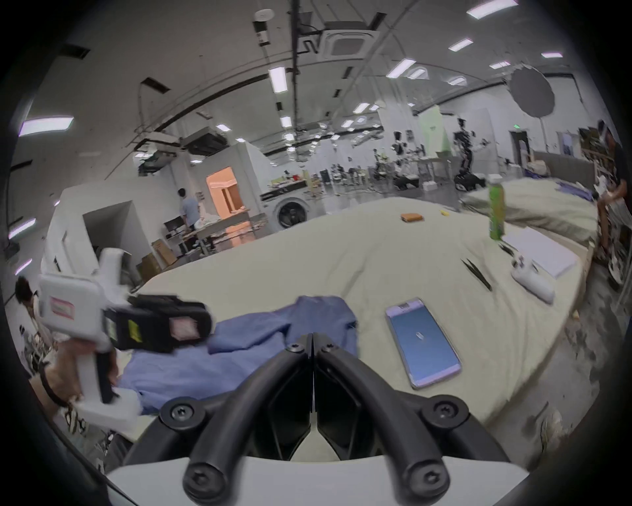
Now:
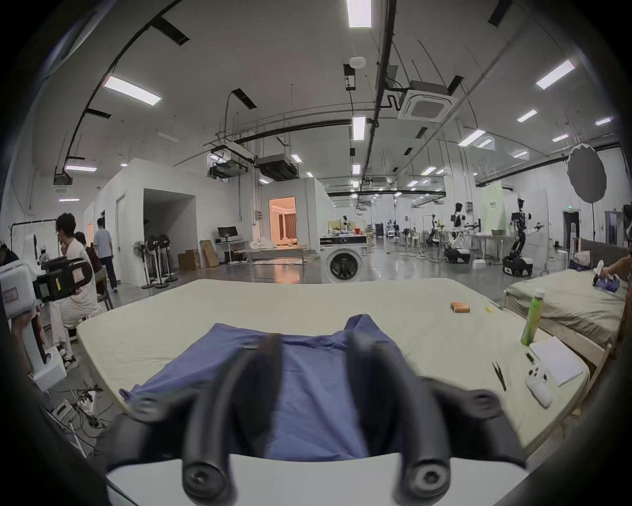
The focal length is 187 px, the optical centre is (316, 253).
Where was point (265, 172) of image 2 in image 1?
[194, 151]
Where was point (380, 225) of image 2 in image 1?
[325, 172]
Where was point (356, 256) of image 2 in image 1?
[301, 203]
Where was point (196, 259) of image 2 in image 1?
[154, 263]
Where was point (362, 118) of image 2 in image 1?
[280, 68]
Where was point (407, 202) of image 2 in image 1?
[347, 143]
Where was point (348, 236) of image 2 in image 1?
[288, 185]
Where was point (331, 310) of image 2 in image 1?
[276, 254]
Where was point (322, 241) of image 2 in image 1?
[263, 197]
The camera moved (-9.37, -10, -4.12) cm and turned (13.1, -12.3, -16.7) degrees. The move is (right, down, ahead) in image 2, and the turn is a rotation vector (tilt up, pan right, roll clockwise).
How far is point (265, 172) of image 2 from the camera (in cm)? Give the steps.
In image 1: (194, 151)
Lens distortion: too large to triangulate
Depth ≈ 629.5 cm
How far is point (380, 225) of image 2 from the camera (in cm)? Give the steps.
In image 1: (325, 172)
Lens distortion: small
Corrected for the turn = (325, 172) rotated by (-13.1, 12.3, 16.7) degrees = (381, 228)
Disparity in y = 228 − 225 = 3 px, too small to triangulate
Depth ≈ 821.8 cm
